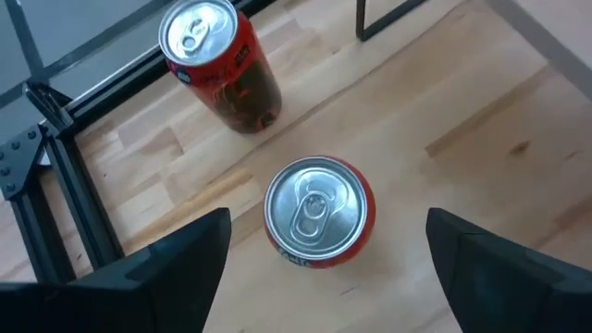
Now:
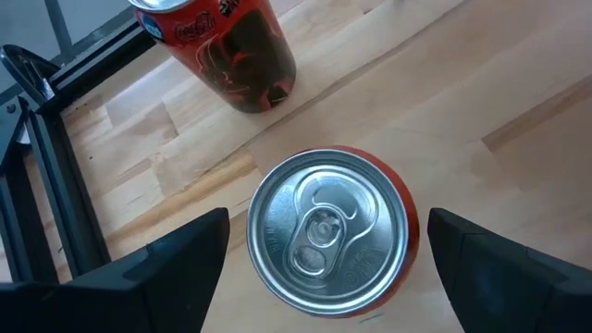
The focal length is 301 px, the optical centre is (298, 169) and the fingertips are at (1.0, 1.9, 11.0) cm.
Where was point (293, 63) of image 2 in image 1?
[279, 93]
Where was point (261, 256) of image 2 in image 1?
[274, 227]
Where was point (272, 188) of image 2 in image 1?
[280, 183]
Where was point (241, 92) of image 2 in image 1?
[241, 118]
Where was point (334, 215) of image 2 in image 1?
[321, 198]
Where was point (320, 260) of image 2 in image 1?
[314, 227]
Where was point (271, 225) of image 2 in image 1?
[280, 207]
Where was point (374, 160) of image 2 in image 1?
[346, 164]
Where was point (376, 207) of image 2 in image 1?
[347, 192]
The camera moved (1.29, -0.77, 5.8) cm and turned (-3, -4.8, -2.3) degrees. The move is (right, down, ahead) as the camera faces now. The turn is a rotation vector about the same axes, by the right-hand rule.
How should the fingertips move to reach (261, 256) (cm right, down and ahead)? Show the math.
Match in image 1: (274, 227)
Lens distortion: small
Without the rotation = (274, 227) rotated by (3, 4.8, 2.3) degrees = (297, 210)
Parallax in y = 210 - 256 = -46 px
Pixels from centre = 210 - 169 = 41 px
Depth = (focal length * move down - pixels from centre * move ahead) / parallax = (301 * (-0.77) - 41 * 5.8) / (-46) = (-231.77 - 237.8) / (-46) = -469.57 / (-46) = 10.2 cm
Right of the camera = (x - centre x) * depth / focal length = (261 - 298) * 10.2 / 301 = -1.3 cm
Down from the camera = (y - centre y) * depth / focal length = (256 - 169) * 10.2 / 301 = 2.9 cm
From the fingertips = (right, down, depth) - fingertips = (-1.3, 2.9, 10.2) - (1.0, 1.9, 11.0) = (-2.3, 1.0, -0.8) cm
Between the fingers? maybe
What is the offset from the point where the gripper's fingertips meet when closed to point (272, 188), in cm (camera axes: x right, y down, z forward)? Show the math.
Match in image 1: (280, 183)
Lens distortion: small
Without the rotation = (280, 183) rotated by (3, 4.8, 2.3) degrees = (305, 167)
Parallax in x = 305 - 272 = 33 px
Pixels from centre = 305 - 298 = 7 px
Depth = (focal length * move right - pixels from centre * move ahead) / parallax = (301 * 1.29 - 7 * 5.8) / 33 = (388.29 - 40.6) / 33 = 347.69 / 33 = 10.5 cm
Right of the camera = (x - centre x) * depth / focal length = (272 - 298) * 10.5 / 301 = -0.9 cm
Down from the camera = (y - centre y) * depth / focal length = (188 - 169) * 10.5 / 301 = 0.7 cm
From the fingertips = (right, down, depth) - fingertips = (-0.9, 0.7, 10.5) - (1.0, 1.9, 11.0) = (-1.9, -1.2, -0.5) cm
Between the fingers? maybe
